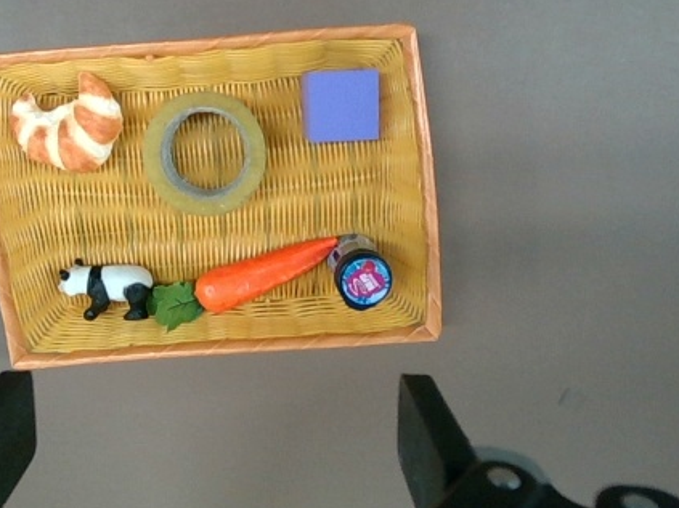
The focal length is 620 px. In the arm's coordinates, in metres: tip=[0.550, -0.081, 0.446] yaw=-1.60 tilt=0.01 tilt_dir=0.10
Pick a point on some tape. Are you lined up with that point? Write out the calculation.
Tape: pixel (195, 201)
Spot straight below the gripper: (246, 206)
Gap right in the image ≈ -0.046 m
Gap up in the image ≈ 0.012 m
Image right, in the arm's axes = (cos(yaw), sin(yaw)) = (cos(-1.60), sin(-1.60)) = (-0.029, -1.000)
Image up, in the arm's axes = (-sin(yaw), cos(yaw)) = (1.000, -0.029)
Move = gap right * image right + gap up * image up = -0.046 * (-0.029, -1.000) + 0.012 * (1.000, -0.029) = (0.013, 0.046) m
New position = tip + move = (0.550, -0.081) + (0.013, 0.046) = (0.563, -0.035) m
Length of the move = sqrt(0.013^2 + 0.046^2) = 0.048 m
Lined up (within 0.02 m)? 0.048 >= 0.02, so no
